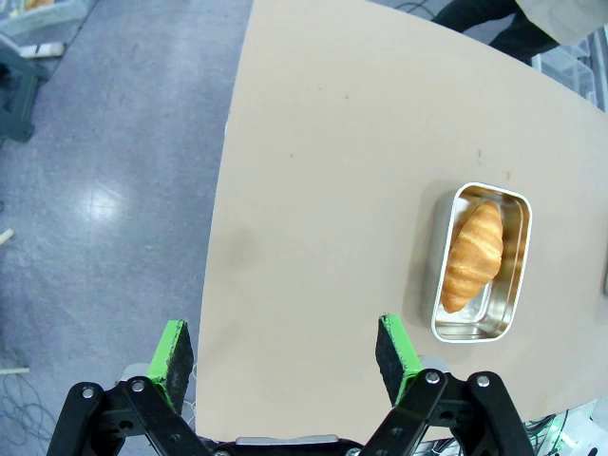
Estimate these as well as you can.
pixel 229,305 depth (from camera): 38 cm
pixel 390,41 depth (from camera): 38 cm
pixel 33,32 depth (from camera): 107 cm
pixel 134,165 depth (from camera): 118 cm
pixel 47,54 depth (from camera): 108 cm
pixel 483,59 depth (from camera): 39 cm
